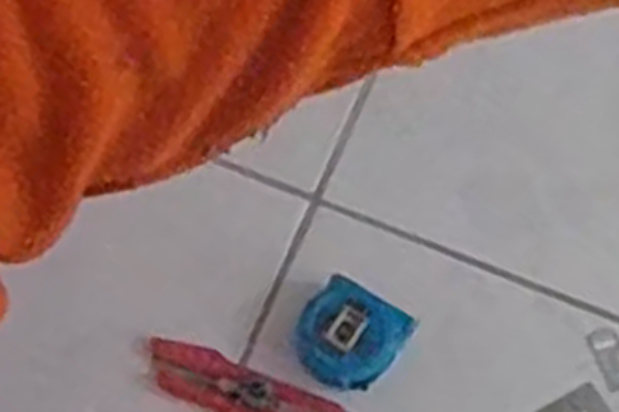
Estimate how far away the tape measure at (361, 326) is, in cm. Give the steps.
Edges: (375, 294), (319, 384)
True span ≈ 6.4 cm
Span in pixels = √((375 − 319)² + (384 − 294)²) = 106 px
Focal length ≈ 1160 px
Distance = focal length × true span / span in pixels = 1160 × 6.4 / 106 = 70.0 cm
